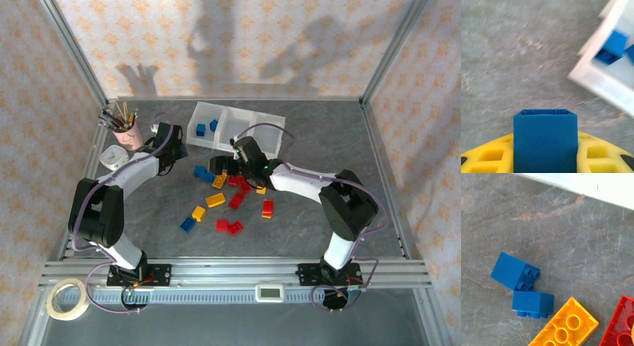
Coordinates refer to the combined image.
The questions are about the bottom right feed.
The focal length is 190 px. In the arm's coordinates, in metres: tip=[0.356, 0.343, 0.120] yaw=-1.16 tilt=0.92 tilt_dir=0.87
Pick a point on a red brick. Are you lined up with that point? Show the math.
Red brick: at (624, 334)
Where the gripper would land, going straight down: (586, 324)
Offset right in the image ≈ 0.030 m
Offset up in the image ≈ -0.007 m
Image right, in the arm's axes = (cos(yaw), sin(yaw)) = (cos(-1.16), sin(-1.16)) = (0.399, -0.917)
Image up, in the arm's axes = (-sin(yaw), cos(yaw)) = (0.917, 0.399)
Move = offset right * image right + offset up * image up = 0.030 * (0.399, -0.917) + (-0.007) * (0.917, 0.399) = (0.006, -0.030) m
Target = tip + move = (0.356, 0.343) + (0.006, -0.030) = (0.362, 0.313) m
Length of the move = sqrt(0.006^2 + (-0.030)^2) = 0.031 m
Lined up (within 0.02 m)? 0.031 >= 0.02, so no
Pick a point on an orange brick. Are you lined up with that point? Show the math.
Orange brick: at (563, 334)
Where the gripper would land, going straight down: (586, 324)
Offset right in the image ≈ -0.022 m
Offset up in the image ≈ -0.009 m
Image right, in the arm's axes = (cos(yaw), sin(yaw)) = (cos(-1.16), sin(-1.16)) = (0.399, -0.917)
Image up, in the arm's axes = (-sin(yaw), cos(yaw)) = (0.917, 0.399)
Move = offset right * image right + offset up * image up = -0.022 * (0.399, -0.917) + (-0.009) * (0.917, 0.399) = (-0.017, 0.017) m
Target = tip + move = (0.356, 0.343) + (-0.017, 0.017) = (0.339, 0.360) m
Length of the move = sqrt((-0.017)^2 + 0.017^2) = 0.024 m
Lined up (within 0.02 m)? 0.024 >= 0.02, so no
